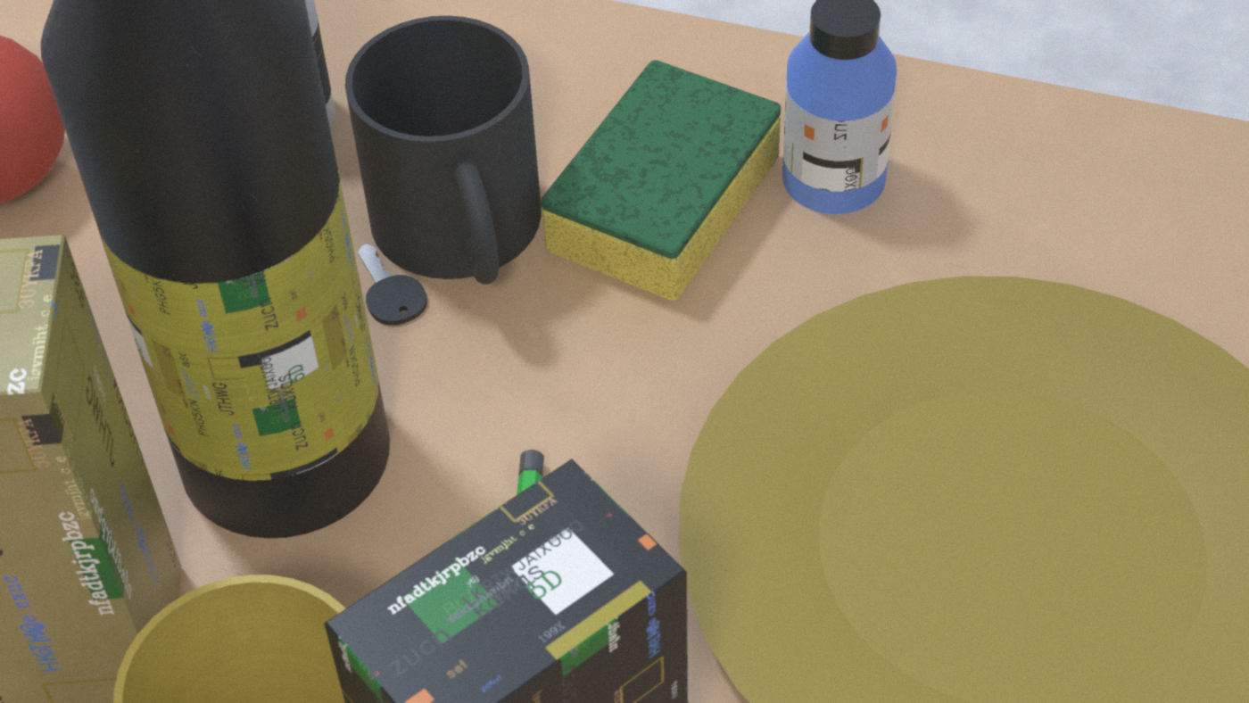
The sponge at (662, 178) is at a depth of 89.9 cm.
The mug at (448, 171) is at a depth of 85.8 cm.
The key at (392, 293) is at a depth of 90.1 cm.
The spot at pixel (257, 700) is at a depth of 74.6 cm.
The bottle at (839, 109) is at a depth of 87.8 cm.
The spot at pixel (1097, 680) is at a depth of 76.5 cm.
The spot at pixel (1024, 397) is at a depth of 85.2 cm.
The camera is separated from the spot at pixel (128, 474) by 73.3 cm.
